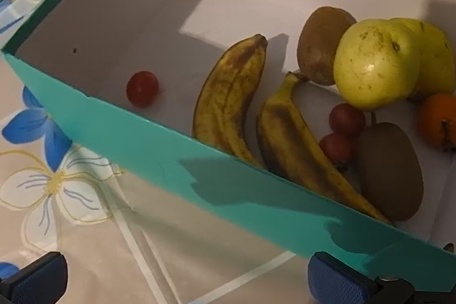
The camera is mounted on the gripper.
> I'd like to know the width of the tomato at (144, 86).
1.0 inches
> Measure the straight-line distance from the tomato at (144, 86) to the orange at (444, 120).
8.7 inches
